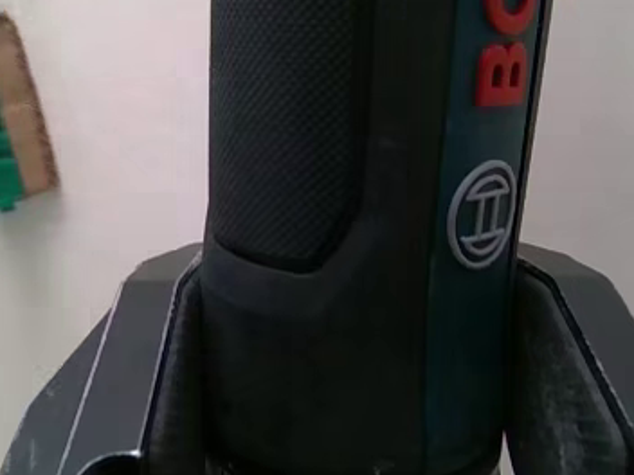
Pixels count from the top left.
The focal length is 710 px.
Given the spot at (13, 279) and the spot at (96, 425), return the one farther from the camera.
spot at (13, 279)
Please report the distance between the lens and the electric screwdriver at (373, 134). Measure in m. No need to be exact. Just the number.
0.06
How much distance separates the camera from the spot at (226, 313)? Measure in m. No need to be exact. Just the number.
0.08
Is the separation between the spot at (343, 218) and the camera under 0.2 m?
yes
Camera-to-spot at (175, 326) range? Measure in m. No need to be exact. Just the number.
0.07
